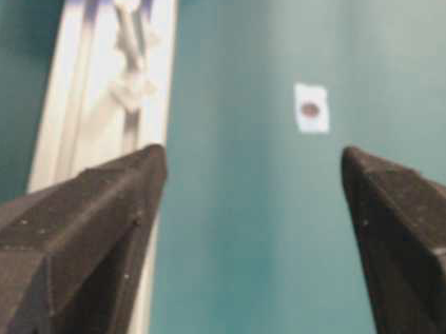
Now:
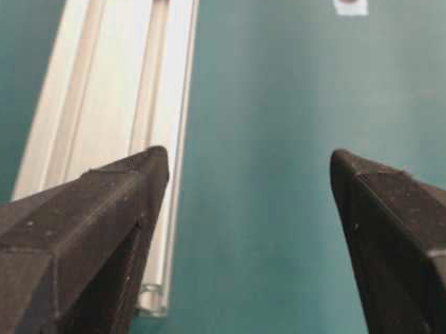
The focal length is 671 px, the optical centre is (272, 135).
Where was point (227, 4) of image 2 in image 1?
[194, 121]
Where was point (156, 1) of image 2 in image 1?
[125, 136]
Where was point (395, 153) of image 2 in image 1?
[349, 287]
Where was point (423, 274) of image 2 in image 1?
on the gripper
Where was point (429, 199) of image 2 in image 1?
on the gripper
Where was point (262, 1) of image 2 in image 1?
[227, 117]
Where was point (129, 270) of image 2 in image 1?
on the gripper
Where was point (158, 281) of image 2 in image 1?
out of view
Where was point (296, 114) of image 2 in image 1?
[258, 246]
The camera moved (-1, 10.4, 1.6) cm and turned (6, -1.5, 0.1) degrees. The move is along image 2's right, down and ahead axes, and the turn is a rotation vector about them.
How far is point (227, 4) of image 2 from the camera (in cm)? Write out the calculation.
Same point in image 1: (194, 121)
Lens distortion: small
Without the rotation = (194, 121) rotated by (-6, 1.5, -0.1) degrees = (212, 191)
Shift in y = 191 − 4 = 187 px
Pixels from centre = 191 − 135 = 56 px
Depth = (focal length × move down − pixels from centre × move ahead) ÷ shift = (671 × 10.4 − 56 × 1.6) ÷ 187 = (6978.4 − 89.6) ÷ 187 = 6888.8 ÷ 187 = 36.8 cm
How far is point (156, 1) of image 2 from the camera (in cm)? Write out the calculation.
Same point in image 1: (125, 136)
Lens distortion: small
Without the rotation = (125, 136) rotated by (-6, 1.5, -0.1) degrees = (143, 207)
Shift in y = 207 − 1 = 206 px
Pixels from centre = 207 − 135 = 72 px
Depth = (focal length × move down − pixels from centre × move ahead) ÷ shift = (671 × 10.4 − 72 × 1.6) ÷ 206 = (6978.4 − 115.2) ÷ 206 = 6863.2 ÷ 206 = 33.3 cm
